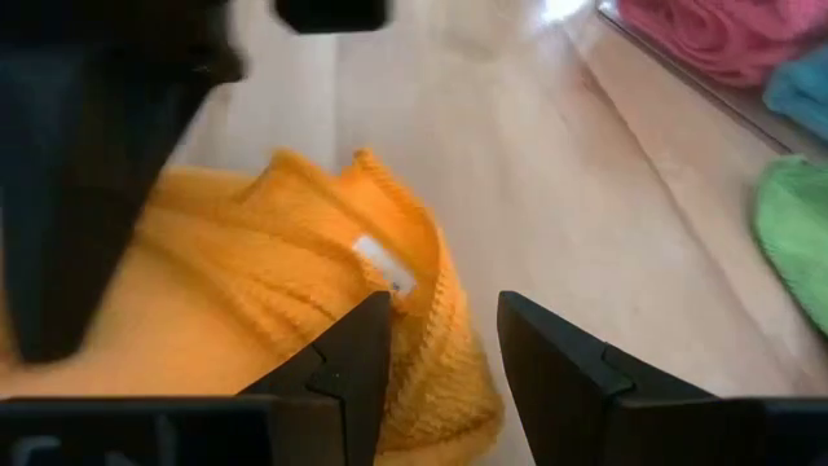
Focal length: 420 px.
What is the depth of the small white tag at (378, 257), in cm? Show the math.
True span ~ 2.2 cm
Endpoints: (360, 239), (410, 289)
Apparent span = sqrt((410 - 360)**2 + (289 - 239)**2) = 71 px
Depth = focal length * true span / apparent span = 420 * 2.2 / 71 = 13.0 cm
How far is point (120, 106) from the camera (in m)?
0.09
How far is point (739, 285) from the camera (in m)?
0.15
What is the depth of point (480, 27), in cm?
23.9
